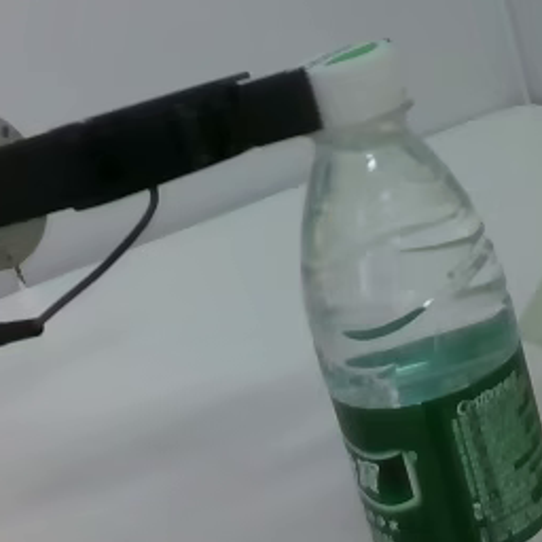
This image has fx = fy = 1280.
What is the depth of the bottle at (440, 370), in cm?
37.0
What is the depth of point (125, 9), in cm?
88.9
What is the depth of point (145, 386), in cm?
65.2
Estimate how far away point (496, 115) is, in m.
1.014
